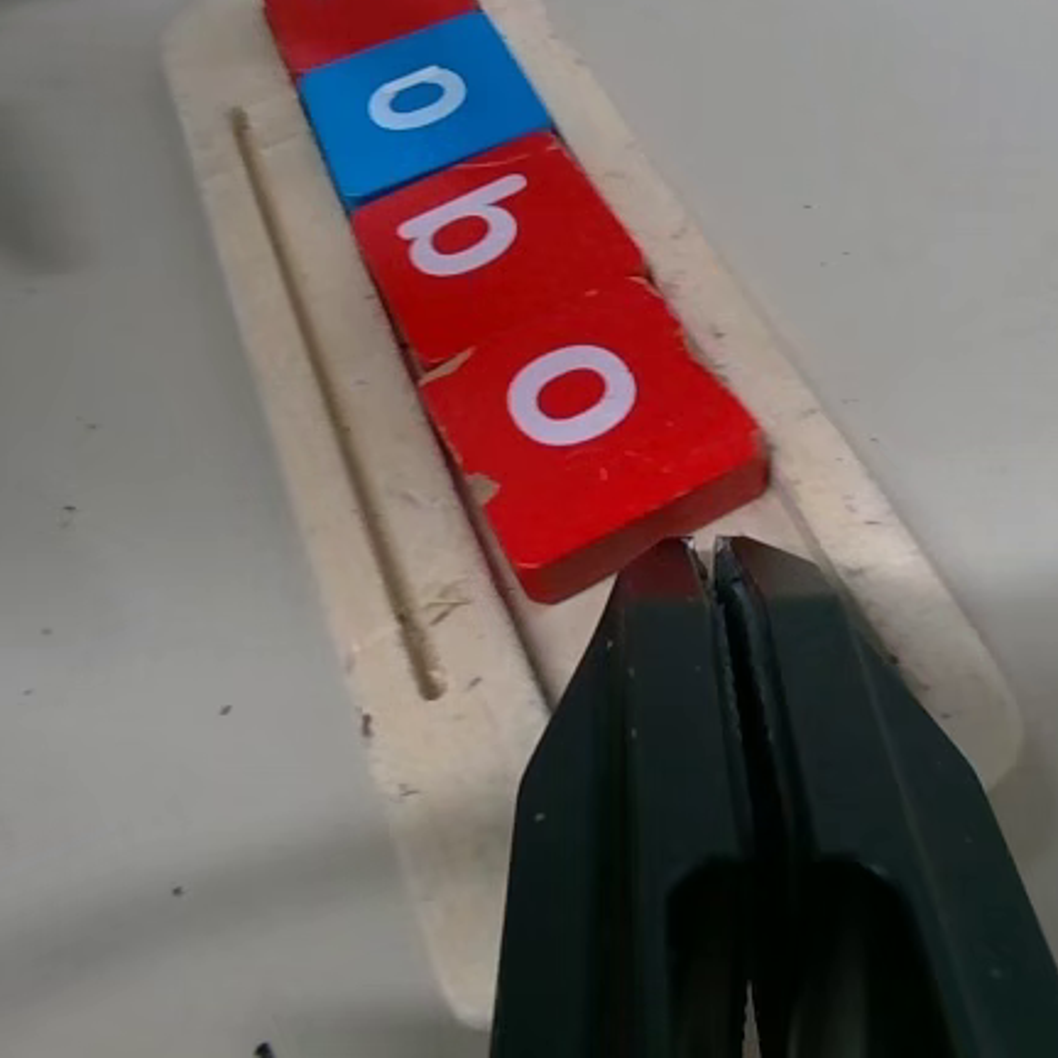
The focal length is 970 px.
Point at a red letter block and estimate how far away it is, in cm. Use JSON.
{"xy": [593, 444], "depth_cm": 10.5}
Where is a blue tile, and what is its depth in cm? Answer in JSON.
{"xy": [424, 101], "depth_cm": 13.9}
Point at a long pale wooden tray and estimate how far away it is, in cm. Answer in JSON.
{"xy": [459, 664], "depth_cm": 10.1}
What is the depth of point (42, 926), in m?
0.097
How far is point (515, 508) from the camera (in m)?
0.103
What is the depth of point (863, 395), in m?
0.115
